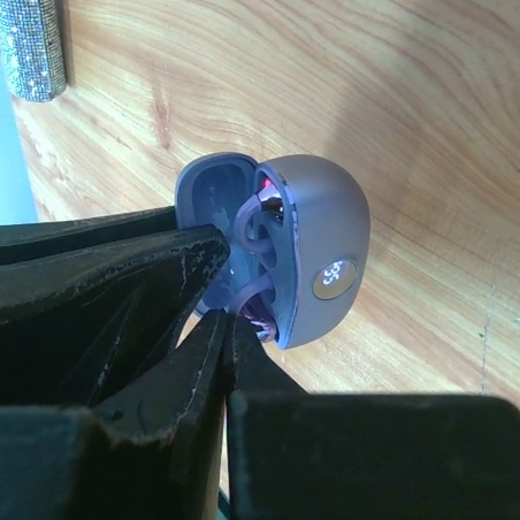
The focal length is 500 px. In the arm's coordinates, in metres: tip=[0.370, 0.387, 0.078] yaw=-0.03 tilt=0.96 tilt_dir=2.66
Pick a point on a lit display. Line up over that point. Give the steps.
Lit display: pixel (333, 277)
Going straight down, the gripper lands at: (260, 307)
Error right in the image ≈ 0.019 m
Error up in the image ≈ 0.016 m
Image right, in the arm's axes = (cos(yaw), sin(yaw)) = (cos(-0.03), sin(-0.03)) = (1.000, -0.030)
Image up, in the arm's axes = (-sin(yaw), cos(yaw)) = (0.030, 1.000)
Move = error right × image right + error up × image up = 0.019 × (1.000, -0.030) + 0.016 × (0.030, 1.000) = (0.019, 0.015) m
Goal = tip + move = (0.370, 0.387) + (0.019, 0.015) = (0.389, 0.402) m
Distance to move = √(0.019² + 0.015²) = 0.024 m
Lined up before moving (within 0.02 m)? 0.024 ≥ 0.02, so no
